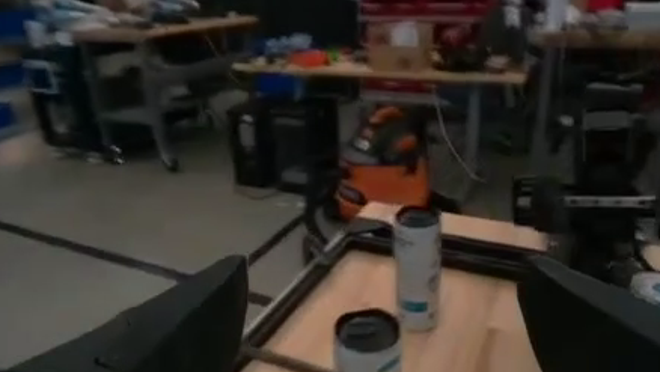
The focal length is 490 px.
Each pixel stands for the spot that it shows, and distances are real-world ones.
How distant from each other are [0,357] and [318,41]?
3.584 meters

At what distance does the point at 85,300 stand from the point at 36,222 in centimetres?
108.4

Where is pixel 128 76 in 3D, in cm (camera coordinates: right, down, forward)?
(-157.2, -86.0, 389.0)

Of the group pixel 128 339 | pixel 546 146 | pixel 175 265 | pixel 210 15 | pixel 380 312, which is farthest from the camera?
pixel 210 15

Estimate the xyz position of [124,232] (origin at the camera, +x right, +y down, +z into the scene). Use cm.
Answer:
(-117.7, 26.9, 283.0)

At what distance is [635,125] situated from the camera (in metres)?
0.474

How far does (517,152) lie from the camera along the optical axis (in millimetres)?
3544

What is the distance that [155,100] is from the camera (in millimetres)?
3690

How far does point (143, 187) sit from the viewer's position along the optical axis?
3.473 m

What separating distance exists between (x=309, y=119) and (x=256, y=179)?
60.5 cm

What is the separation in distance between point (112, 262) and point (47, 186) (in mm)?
1451

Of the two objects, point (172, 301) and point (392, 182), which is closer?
point (172, 301)

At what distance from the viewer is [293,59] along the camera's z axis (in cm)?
343.0

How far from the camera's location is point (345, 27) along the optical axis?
14.846 ft

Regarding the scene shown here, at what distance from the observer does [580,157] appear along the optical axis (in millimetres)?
500

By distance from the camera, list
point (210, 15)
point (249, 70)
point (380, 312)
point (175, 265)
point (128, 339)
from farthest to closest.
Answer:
point (210, 15), point (249, 70), point (175, 265), point (380, 312), point (128, 339)

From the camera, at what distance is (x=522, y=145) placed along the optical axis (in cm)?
325.5

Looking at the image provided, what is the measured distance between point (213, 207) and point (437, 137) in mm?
1675

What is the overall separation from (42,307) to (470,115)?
2.477 meters

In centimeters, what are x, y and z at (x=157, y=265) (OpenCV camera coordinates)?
(-87.0, 40.4, 248.5)

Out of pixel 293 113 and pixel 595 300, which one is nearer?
pixel 595 300

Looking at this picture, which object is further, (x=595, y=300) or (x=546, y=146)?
(x=546, y=146)

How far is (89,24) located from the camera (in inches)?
143.47
